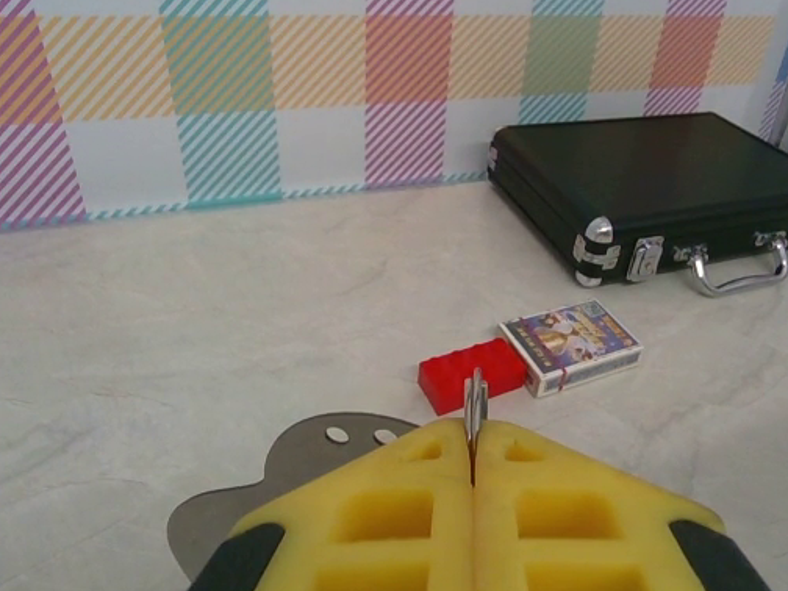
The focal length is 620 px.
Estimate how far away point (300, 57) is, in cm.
56.7
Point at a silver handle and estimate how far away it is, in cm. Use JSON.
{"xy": [698, 261], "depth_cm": 51.7}
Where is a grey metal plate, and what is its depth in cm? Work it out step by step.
Location: (300, 457)
Edges: (172, 551), (371, 414)
Size in the image = √((371 - 172)² + (551 - 414)²) = 242 px
Physical size ≈ 12.5 cm
Distance = focal length · physical size / size in the image = 620 · 12.5 / 242 = 32.0 cm
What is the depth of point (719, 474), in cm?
36.7
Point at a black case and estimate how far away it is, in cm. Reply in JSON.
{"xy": [635, 199], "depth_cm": 51.7}
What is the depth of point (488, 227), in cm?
58.5
